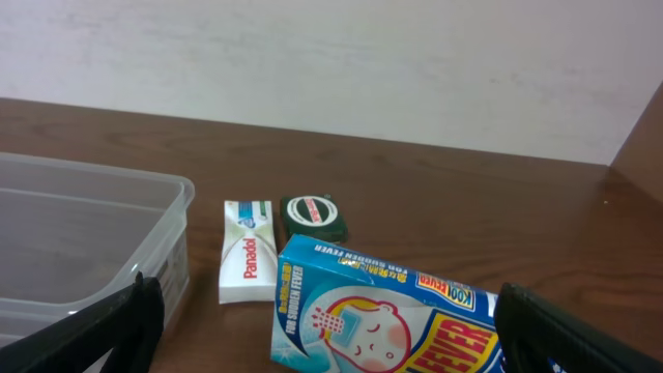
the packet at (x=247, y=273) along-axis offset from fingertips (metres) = 0.153
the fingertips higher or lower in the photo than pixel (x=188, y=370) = higher
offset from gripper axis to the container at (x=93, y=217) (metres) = 0.204 left / 0.074 down
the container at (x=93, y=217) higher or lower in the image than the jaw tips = higher
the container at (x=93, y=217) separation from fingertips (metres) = 0.281
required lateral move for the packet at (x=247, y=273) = left
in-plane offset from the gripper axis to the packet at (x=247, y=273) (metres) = 0.069 left / 0.112 down
